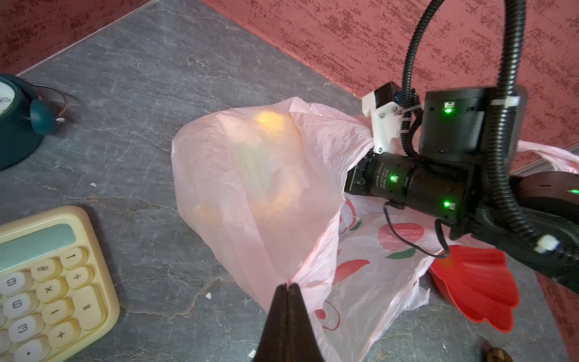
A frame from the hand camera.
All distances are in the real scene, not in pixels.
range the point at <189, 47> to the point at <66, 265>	40.4 centimetres.
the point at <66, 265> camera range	19.0 centimetres.
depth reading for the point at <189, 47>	42.1 centimetres.
